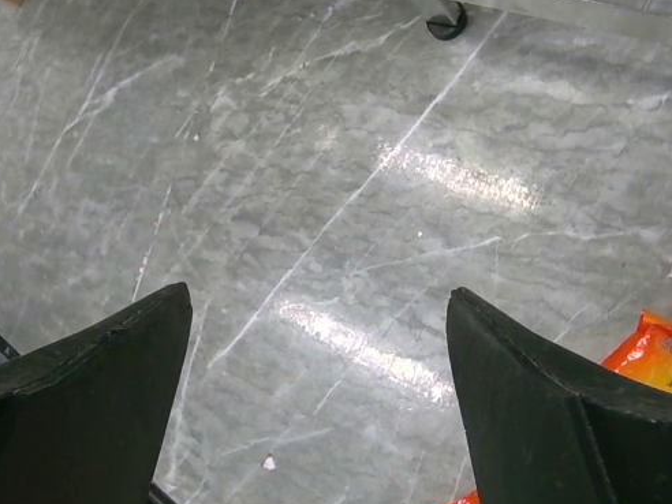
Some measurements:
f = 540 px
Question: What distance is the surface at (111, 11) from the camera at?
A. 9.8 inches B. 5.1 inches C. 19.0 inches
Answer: C

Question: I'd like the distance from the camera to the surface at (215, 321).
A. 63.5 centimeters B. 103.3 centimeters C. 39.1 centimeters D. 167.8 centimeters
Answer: C

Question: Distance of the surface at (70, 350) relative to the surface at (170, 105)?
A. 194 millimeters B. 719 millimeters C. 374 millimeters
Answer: C

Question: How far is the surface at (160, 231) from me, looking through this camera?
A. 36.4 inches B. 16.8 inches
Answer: B

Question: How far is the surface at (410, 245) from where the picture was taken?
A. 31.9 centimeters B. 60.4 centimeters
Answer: A

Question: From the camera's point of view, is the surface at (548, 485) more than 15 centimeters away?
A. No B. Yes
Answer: A

